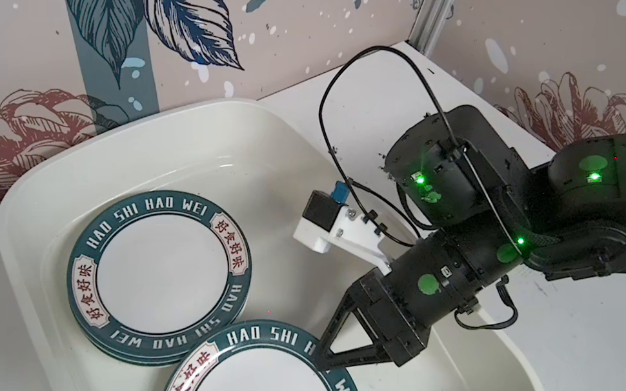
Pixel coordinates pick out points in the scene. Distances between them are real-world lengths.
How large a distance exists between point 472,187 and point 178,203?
313mm

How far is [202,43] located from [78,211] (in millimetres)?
257

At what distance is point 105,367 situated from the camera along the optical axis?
0.378 metres

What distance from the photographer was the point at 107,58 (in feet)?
1.572

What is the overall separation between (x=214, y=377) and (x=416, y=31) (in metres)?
0.750

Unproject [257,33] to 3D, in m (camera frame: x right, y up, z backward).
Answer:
(-0.082, 0.214, -0.622)

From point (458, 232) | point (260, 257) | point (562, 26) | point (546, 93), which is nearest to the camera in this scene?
point (458, 232)

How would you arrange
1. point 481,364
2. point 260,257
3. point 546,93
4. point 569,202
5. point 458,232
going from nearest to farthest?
point 569,202, point 458,232, point 481,364, point 260,257, point 546,93

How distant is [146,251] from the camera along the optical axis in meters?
0.446

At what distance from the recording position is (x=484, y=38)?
83.2 cm

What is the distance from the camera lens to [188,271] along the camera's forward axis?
44.3 cm

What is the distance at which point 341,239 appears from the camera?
37.8 centimetres

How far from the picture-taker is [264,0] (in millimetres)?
596

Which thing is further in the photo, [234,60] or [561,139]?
[561,139]

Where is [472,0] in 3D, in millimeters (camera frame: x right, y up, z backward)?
(281, 326, -823)

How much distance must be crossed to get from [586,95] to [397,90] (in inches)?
11.56

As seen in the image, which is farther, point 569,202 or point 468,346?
point 468,346

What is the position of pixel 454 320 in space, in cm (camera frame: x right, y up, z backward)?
(13.2, -11.2, -42.5)

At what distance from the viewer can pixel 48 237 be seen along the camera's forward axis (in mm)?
416

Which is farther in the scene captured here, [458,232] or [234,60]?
[234,60]

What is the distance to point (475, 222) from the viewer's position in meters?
0.331

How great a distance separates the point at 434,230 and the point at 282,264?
195mm

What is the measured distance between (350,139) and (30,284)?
0.456 m
